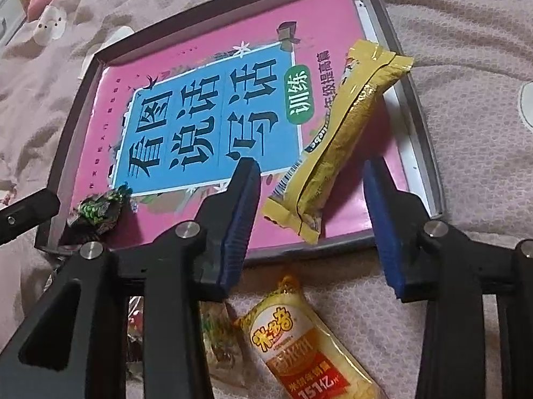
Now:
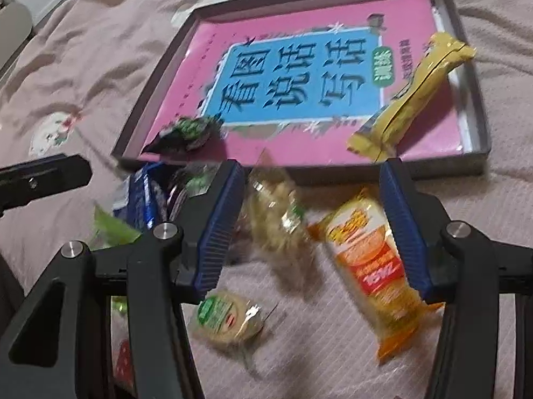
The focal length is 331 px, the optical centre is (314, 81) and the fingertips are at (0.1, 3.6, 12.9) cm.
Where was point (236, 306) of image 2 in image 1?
out of view
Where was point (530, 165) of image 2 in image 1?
[506, 214]
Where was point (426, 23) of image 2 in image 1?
[348, 25]
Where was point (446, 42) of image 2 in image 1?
[370, 55]
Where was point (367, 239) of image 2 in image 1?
[296, 345]
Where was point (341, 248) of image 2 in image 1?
[268, 355]
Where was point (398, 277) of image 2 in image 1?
[337, 393]
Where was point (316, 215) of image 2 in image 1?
[243, 302]
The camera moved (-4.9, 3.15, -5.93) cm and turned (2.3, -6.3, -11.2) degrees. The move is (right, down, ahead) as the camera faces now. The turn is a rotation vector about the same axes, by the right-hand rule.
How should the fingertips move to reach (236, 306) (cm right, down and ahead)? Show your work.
Same point in image 1: out of view, so can't triangulate
Estimated depth ≈ 15.6 cm
Right of the camera ≈ -4.5 cm
Down from the camera ≈ 13.1 cm
From the fingertips = (right, down, depth) - fingertips = (-4.5, 13.1, 15.6) - (0.1, 3.6, 12.9) = (-4.6, 9.5, 2.7) cm
Between the fingers? no
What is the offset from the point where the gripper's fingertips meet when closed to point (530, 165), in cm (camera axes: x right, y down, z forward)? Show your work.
Same point in image 1: (506, 214)
Lens distortion: too large to triangulate
Estimated depth ≈ 17.9 cm
Right of the camera ≈ 14.2 cm
Down from the camera ≈ 5.6 cm
From the fingertips = (right, down, depth) - fingertips = (14.2, 5.6, 17.9) - (0.1, 3.6, 12.9) = (14.1, 2.0, 5.0) cm
Between the fingers? no
